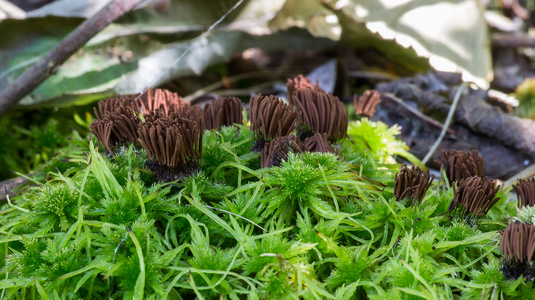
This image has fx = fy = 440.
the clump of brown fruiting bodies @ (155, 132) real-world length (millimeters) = 26
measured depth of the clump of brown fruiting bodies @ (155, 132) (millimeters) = 93
